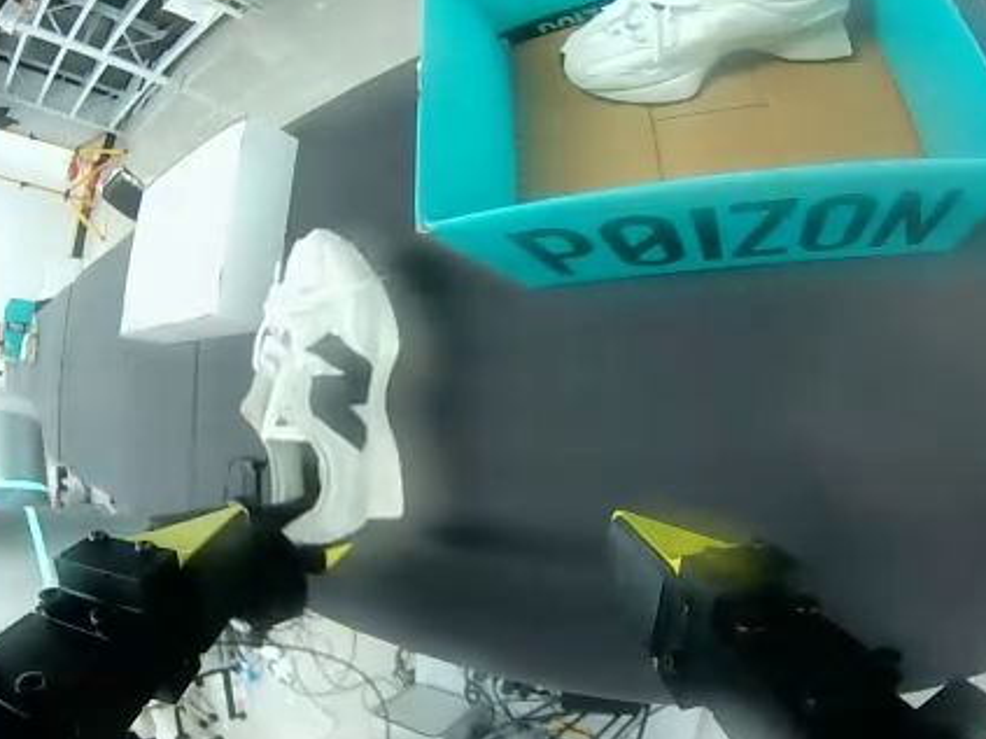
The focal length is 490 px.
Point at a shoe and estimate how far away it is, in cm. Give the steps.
Location: (329, 334)
Edges: (249, 389), (387, 385)
Span in the image = sqrt((387 - 249)^2 + (389 - 385)^2) = 138 px
Actual span ≈ 12.0 cm
Distance = focal length * actual span / span in the image = 490 * 12.0 / 138 = 42.6 cm
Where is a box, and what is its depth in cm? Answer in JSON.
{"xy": [210, 224], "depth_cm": 60.4}
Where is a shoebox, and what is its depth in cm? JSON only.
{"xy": [516, 155], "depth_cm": 45.1}
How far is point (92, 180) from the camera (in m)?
3.910
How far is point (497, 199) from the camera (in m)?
0.413
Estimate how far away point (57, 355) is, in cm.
153.7
